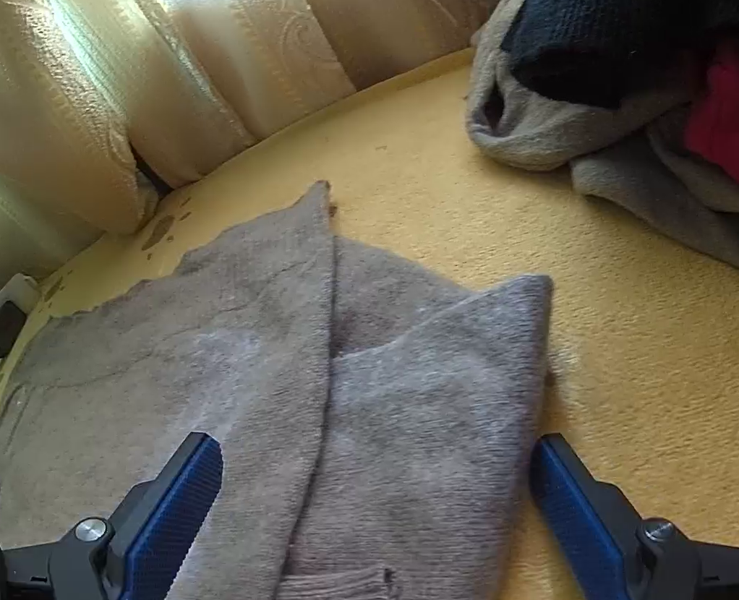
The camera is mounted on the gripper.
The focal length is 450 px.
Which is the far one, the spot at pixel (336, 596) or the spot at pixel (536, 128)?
The spot at pixel (536, 128).
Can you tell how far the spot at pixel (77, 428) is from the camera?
Roughly 0.216 metres.
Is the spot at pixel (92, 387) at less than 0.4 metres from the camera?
Yes.
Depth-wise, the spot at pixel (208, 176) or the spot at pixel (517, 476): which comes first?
The spot at pixel (517, 476).
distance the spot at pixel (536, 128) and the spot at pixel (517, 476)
Roughly 0.147 metres.
